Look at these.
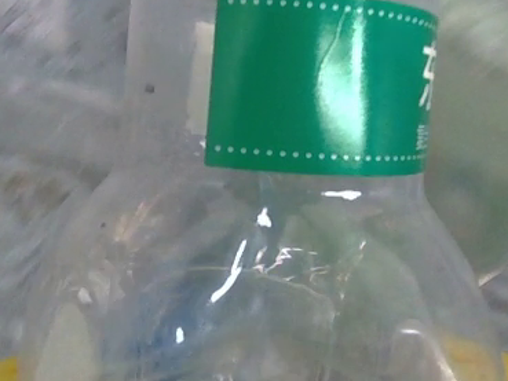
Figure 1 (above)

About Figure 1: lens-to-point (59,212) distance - 0.417 m.
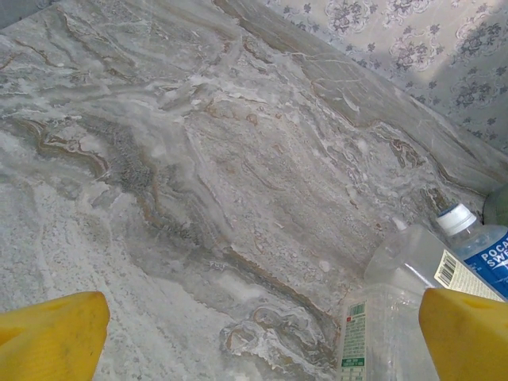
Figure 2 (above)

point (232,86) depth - 0.348 m.
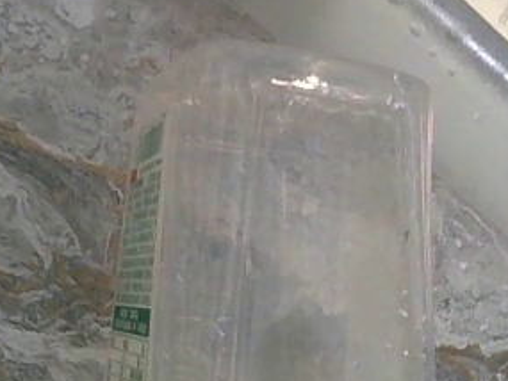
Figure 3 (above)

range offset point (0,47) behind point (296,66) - 0.031 m.
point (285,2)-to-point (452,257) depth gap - 0.046 m.
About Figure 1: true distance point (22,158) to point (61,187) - 0.042 m.
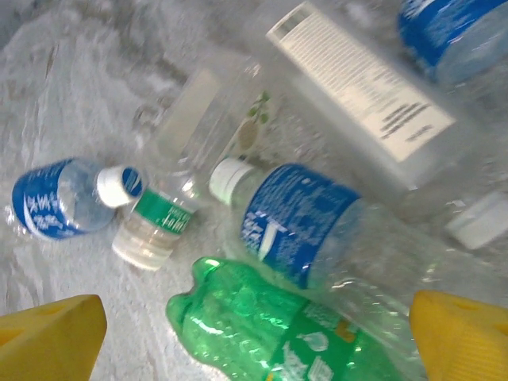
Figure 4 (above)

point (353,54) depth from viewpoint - 0.180 m.
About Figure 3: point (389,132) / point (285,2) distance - 0.048 m.
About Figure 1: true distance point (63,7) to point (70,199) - 0.189 m.
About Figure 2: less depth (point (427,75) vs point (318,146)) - Point (318,146).
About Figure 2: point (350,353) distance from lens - 0.214 m.
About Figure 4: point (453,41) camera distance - 0.169 m.
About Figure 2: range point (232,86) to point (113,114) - 0.133 m.
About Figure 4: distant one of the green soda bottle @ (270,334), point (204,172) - Point (204,172).
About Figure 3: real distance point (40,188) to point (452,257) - 0.122 m.
